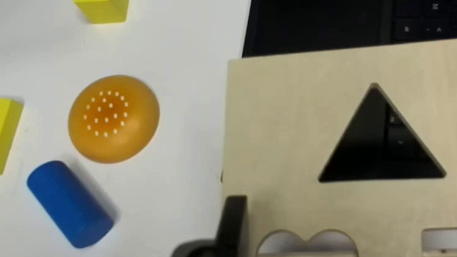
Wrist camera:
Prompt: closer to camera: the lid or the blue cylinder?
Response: The lid is closer to the camera.

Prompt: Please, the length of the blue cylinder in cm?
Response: My estimate is 6.6 centimetres.

